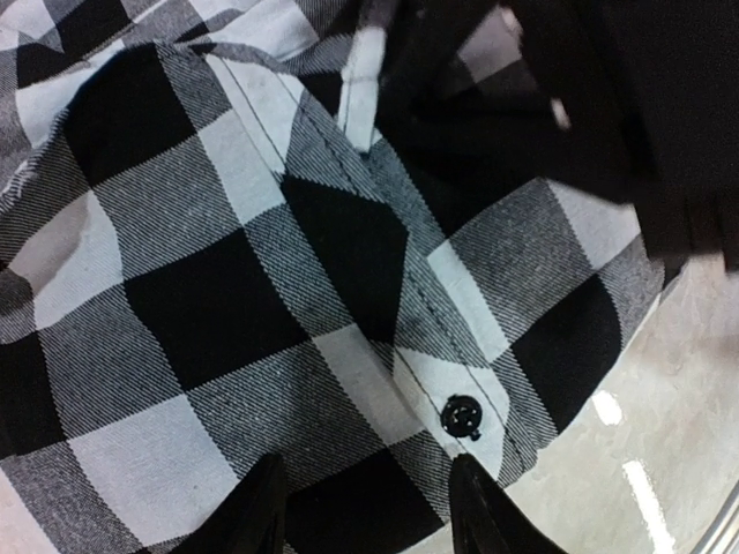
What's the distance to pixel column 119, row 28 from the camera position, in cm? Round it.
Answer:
about 14 centimeters
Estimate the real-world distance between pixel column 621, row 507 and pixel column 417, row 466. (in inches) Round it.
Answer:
about 6 inches
